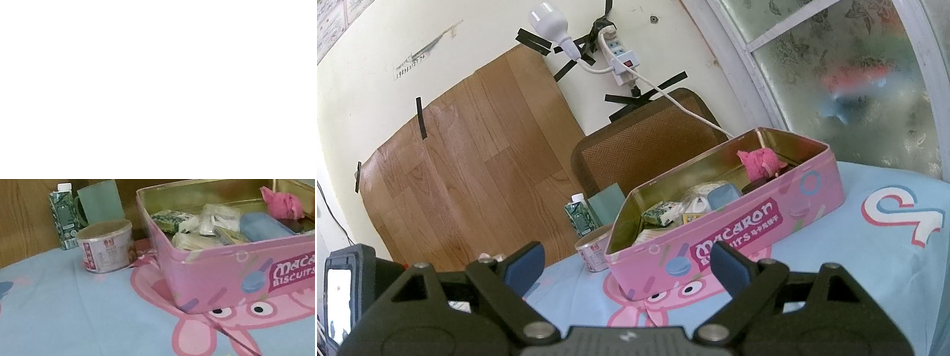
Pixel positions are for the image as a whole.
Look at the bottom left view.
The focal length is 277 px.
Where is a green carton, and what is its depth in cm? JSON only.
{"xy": [63, 216], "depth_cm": 49.6}
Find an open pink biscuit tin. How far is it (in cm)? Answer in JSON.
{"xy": [268, 274], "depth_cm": 24.5}
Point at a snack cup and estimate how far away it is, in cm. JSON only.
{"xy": [106, 246], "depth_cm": 36.0}
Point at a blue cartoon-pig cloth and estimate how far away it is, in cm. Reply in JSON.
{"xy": [63, 315], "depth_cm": 31.5}
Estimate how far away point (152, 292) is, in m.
0.304
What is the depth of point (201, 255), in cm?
23.3
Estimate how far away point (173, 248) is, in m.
0.243
